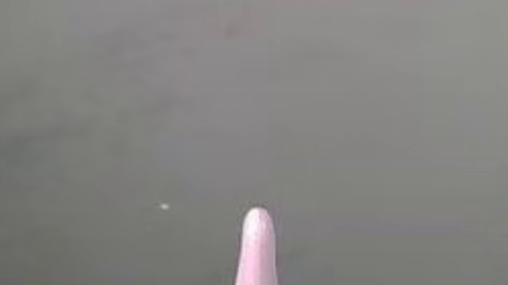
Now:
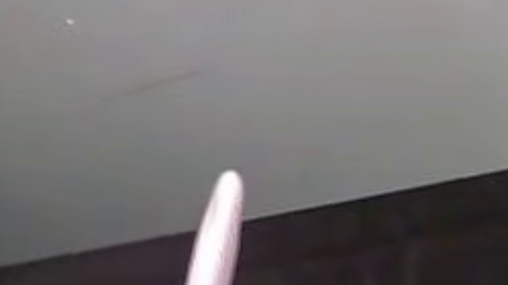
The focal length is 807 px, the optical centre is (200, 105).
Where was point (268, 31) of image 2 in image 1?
[366, 212]
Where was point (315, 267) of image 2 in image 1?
out of view
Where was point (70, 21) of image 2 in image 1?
[164, 205]
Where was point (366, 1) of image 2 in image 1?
[467, 180]
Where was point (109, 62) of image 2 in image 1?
[203, 244]
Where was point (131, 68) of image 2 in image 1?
[226, 250]
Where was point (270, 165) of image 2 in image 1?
out of view
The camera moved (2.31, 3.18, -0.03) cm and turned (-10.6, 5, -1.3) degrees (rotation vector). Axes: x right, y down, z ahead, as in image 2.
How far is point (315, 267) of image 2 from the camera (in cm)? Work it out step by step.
Match in image 1: out of view, so can't triangulate
Depth ≈ 42.0 cm
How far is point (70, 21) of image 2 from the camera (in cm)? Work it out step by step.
Match in image 1: (164, 205)
Lens distortion: small
Without the rotation = (164, 205) rotated by (10.6, -5, 1.3) degrees = (93, 54)
Shift in y = 54 - 21 = 33 px
Pixels from centre = 54 - 105 = -51 px
Depth = (focal length · move down - pixels from centre · move ahead) / shift = (807 · 3.18 - (-51) · (-0.03)) / 33 = (2566.26 - 1.53) / 33 = 2564.73 / 33 = 77.7 cm
